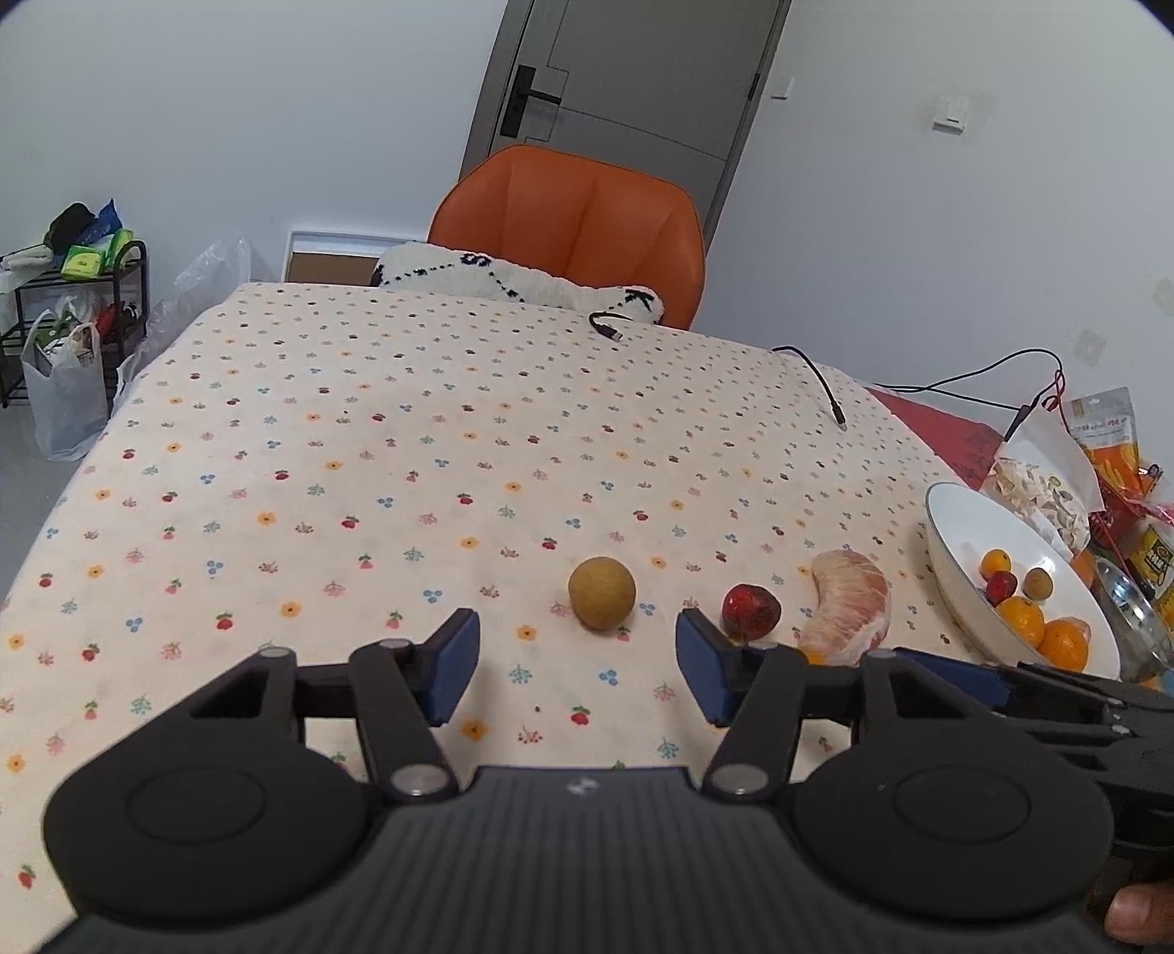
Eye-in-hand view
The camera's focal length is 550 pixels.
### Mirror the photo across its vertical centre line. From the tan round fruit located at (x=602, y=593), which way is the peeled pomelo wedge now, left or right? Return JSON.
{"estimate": "left"}

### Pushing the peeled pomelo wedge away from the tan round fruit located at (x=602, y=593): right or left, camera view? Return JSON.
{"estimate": "right"}

